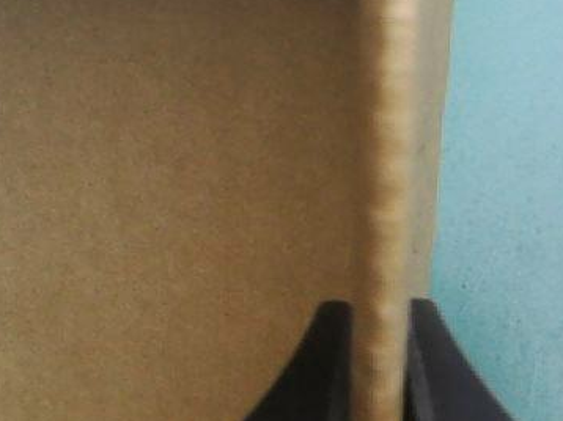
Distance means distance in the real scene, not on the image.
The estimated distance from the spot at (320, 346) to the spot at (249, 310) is 8.5 cm.
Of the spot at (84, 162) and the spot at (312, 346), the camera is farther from the spot at (84, 162).
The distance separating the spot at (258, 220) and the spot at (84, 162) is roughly 4.3 cm.
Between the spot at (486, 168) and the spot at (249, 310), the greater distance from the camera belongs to the spot at (486, 168).
